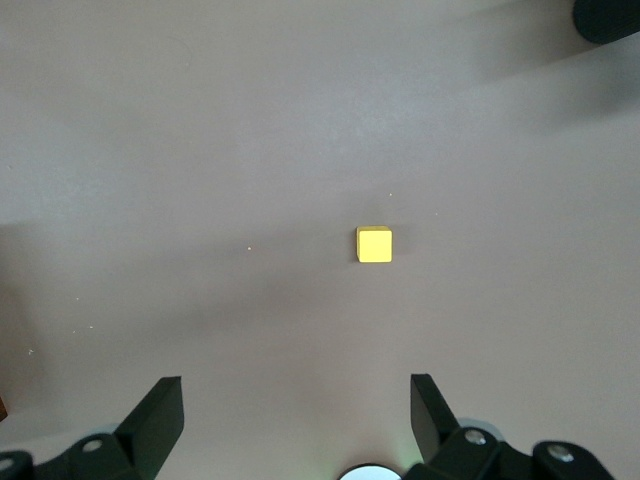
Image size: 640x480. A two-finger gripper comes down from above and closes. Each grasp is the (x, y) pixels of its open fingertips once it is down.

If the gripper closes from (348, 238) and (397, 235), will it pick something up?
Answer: Yes

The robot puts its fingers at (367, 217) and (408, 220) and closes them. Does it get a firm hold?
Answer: No

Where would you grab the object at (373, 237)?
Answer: [[351, 242], [393, 241]]

